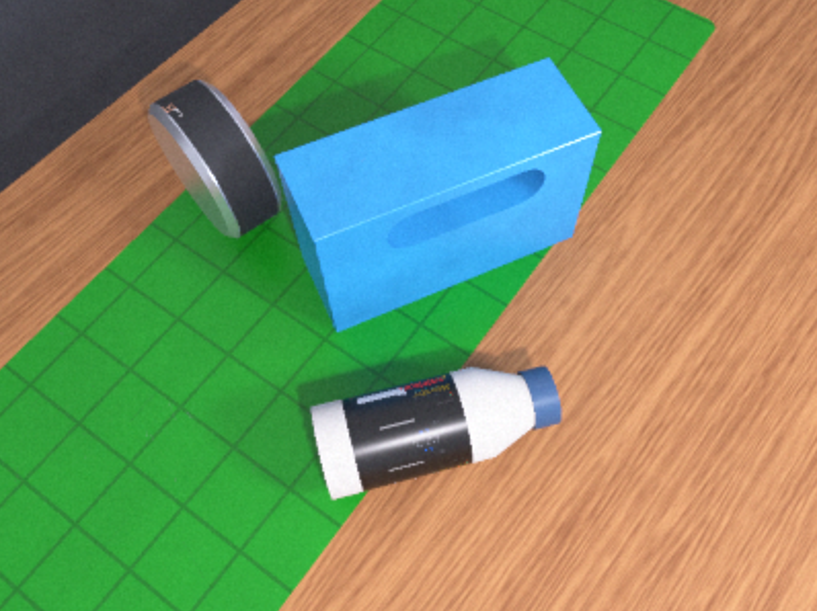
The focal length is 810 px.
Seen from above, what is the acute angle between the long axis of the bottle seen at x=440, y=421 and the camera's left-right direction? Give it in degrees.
14°.

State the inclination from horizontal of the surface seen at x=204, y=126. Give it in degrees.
15°.

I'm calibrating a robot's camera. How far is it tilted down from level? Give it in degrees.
62°.

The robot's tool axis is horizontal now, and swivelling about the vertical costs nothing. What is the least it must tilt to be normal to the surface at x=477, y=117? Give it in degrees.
90°.

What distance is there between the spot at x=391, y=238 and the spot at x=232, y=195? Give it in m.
0.088 m.

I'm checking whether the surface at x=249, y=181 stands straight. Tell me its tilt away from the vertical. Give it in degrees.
26°.

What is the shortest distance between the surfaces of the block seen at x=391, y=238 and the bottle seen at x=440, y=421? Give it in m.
0.050 m.

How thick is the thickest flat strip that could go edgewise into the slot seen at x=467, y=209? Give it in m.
0.027 m.

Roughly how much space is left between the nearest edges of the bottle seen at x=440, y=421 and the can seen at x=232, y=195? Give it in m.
0.110 m.

